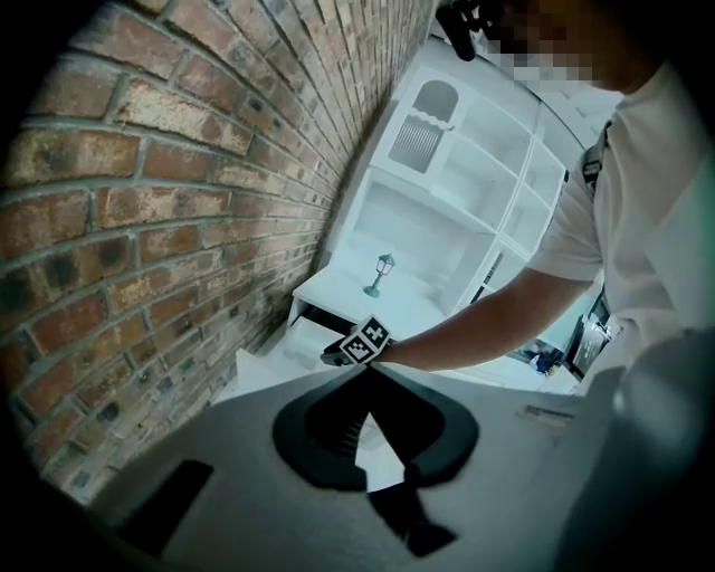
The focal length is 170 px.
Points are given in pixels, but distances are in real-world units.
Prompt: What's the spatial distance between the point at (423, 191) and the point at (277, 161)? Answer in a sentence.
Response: Measured point to point, the point at (423, 191) and the point at (277, 161) are 632 millimeters apart.

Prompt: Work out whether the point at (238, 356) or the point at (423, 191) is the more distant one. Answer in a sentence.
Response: Comparing the point at (423, 191) and the point at (238, 356), the more distant object is the point at (423, 191).

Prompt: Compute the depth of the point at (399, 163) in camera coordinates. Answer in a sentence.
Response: In camera coordinates, the point at (399, 163) has a depth of 629 millimeters.

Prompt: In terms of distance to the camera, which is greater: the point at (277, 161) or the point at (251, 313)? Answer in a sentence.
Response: Of the point at (277, 161) and the point at (251, 313), the one farther from the camera is the point at (251, 313).

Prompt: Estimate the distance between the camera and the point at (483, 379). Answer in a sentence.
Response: In this image, the depth of the point at (483, 379) is roughly 553 millimeters.

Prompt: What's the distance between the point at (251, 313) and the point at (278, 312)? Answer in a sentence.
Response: Between the point at (251, 313) and the point at (278, 312), the distance is 259 millimeters.

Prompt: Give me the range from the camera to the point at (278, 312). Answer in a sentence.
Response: Along the camera's viewing axis, the point at (278, 312) is 779 millimeters out.

